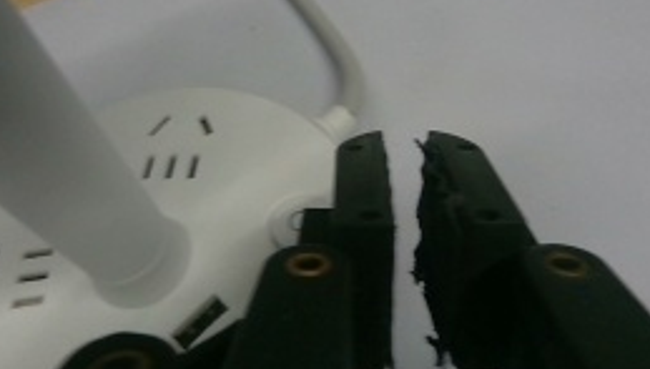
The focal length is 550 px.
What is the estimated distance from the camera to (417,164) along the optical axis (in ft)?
0.59

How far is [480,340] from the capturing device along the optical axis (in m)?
0.08

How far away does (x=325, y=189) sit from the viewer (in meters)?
0.14

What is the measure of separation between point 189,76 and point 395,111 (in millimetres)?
83

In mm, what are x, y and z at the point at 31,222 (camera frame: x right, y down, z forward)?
(-55, 7, 105)

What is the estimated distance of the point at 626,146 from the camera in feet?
0.56

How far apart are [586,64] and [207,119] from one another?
135mm

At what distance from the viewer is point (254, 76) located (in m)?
0.21

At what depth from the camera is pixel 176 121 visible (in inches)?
6.33

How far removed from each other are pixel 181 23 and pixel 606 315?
211 mm

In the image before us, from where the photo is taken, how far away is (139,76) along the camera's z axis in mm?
218

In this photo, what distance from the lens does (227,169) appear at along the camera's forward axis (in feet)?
0.49

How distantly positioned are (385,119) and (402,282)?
6.0 cm

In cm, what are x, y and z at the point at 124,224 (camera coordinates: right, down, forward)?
(-4.2, 0.8, 11.7)

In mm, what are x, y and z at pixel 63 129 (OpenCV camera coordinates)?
(-45, -10, 95)

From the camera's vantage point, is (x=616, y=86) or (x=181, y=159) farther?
(x=616, y=86)

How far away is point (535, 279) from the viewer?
0.07 metres

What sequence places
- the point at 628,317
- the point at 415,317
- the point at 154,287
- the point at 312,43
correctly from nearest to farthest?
the point at 628,317 < the point at 154,287 < the point at 415,317 < the point at 312,43

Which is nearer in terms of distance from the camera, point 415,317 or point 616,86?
point 415,317

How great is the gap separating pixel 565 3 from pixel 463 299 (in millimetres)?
175

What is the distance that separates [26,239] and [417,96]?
0.424ft

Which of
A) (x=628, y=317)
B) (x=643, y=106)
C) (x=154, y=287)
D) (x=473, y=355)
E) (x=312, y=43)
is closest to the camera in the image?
(x=628, y=317)

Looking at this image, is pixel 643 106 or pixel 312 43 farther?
pixel 312 43
